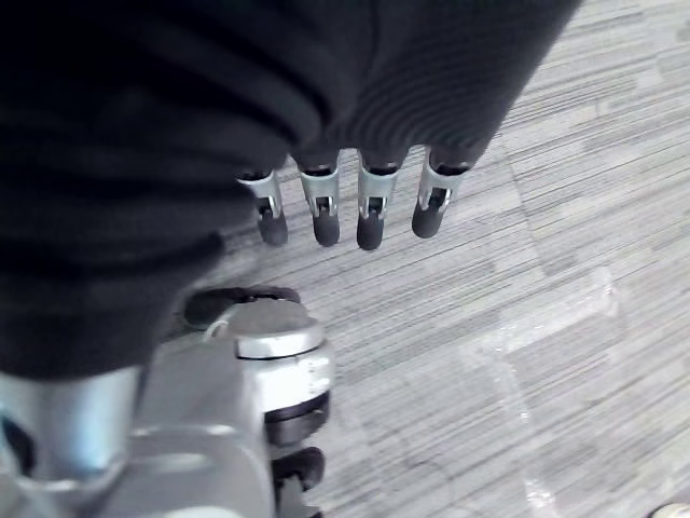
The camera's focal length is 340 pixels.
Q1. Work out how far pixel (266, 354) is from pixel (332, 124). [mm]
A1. 234 millimetres

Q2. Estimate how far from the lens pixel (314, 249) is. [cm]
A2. 58.8 centimetres

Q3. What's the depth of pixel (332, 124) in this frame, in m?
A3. 0.078 metres

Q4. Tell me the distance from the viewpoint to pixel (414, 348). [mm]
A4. 626 millimetres

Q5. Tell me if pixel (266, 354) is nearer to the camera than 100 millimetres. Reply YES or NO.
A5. NO

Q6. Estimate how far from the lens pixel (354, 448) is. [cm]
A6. 60.6 centimetres

